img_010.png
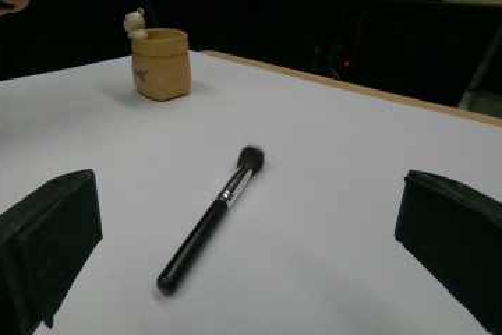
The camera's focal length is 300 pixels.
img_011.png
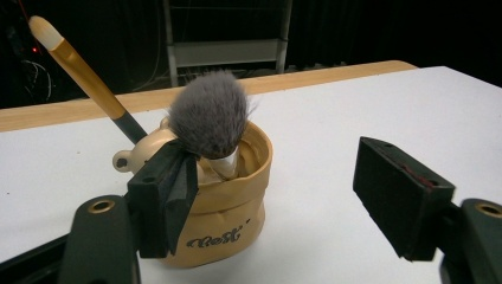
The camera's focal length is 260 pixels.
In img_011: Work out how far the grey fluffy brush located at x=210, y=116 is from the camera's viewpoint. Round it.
Somewhere near 0.08 metres.
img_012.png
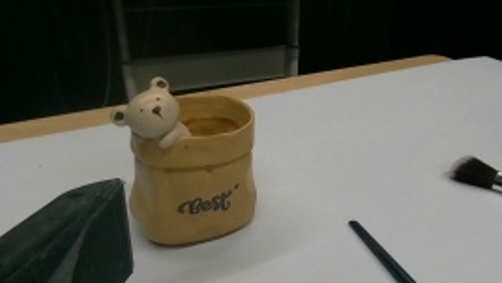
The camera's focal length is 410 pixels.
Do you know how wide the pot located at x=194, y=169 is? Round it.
Approximately 0.07 metres.
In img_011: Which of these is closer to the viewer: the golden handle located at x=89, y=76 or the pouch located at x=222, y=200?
The golden handle is closest.
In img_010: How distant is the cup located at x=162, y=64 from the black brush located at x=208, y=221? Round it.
Around 0.25 metres, point to point.
